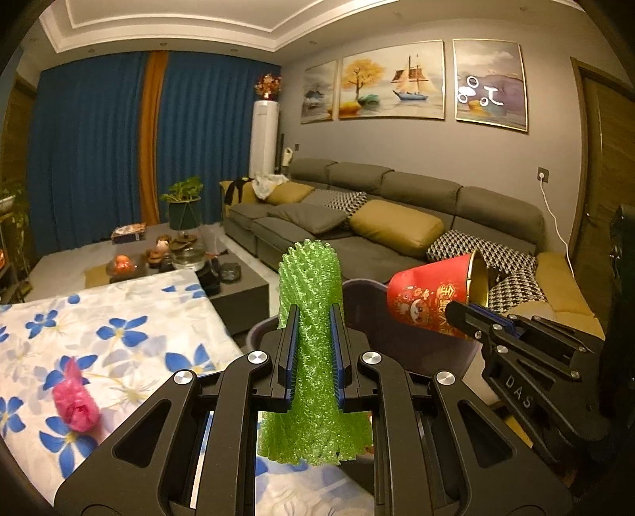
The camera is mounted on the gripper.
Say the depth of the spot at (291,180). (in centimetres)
Looks like 279.4 cm.
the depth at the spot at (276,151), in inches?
126.5 in.
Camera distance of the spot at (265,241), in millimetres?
I'd estimate 1821 mm.
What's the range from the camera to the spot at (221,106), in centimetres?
That's 264.3 cm.
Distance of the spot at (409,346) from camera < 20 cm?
no
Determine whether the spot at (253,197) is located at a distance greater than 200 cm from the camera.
yes
